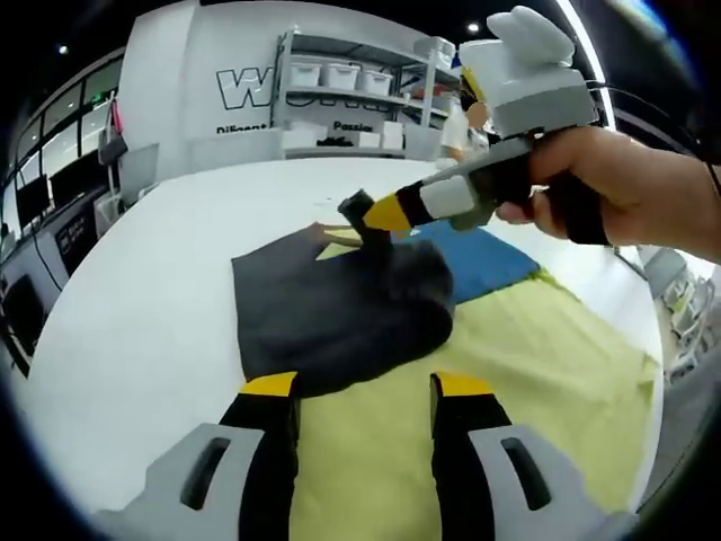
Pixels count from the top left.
Relative to the camera, pixel column 375, row 445 sits at a depth of 4 inches.
Measured from the camera, pixel column 473, row 259 sits behind pixel column 349, row 454 by 6 inches.
Between pixel column 423, row 109 and pixel column 356, row 87, the greater distance from the camera belongs to pixel column 423, row 109.
Pixel column 356, row 87 and pixel column 423, row 109 are 30 inches apart.
